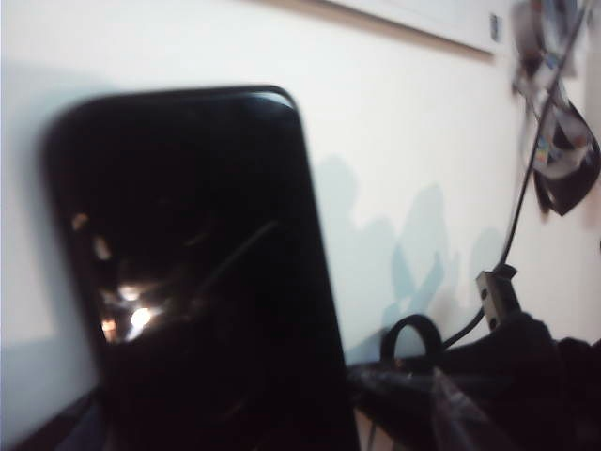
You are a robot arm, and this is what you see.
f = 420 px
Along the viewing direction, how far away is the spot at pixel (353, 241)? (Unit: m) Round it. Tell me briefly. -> 0.19 meters, roughly.
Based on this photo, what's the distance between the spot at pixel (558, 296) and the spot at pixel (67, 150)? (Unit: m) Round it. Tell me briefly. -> My estimate is 0.55 meters.
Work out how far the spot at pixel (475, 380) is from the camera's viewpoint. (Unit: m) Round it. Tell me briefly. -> Close to 0.17 meters.
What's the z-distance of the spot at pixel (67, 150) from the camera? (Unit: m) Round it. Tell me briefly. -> Looks like 0.09 meters.
